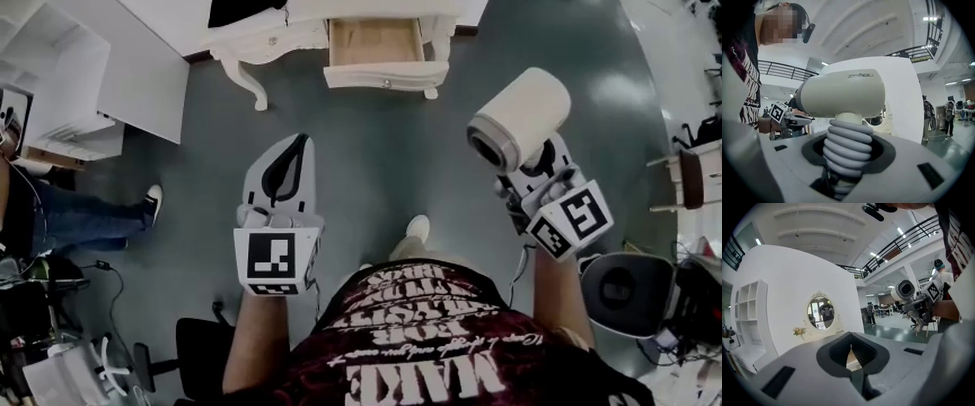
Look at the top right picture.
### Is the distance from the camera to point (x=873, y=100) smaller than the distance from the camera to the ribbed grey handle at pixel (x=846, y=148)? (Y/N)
N

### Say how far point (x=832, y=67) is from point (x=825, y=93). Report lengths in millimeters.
~2610 millimeters

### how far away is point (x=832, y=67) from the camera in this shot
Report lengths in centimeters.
~222.9 centimeters

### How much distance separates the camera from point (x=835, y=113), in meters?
~0.095 meters

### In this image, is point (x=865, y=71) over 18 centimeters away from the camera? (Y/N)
N

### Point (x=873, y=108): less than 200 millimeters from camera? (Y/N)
Y

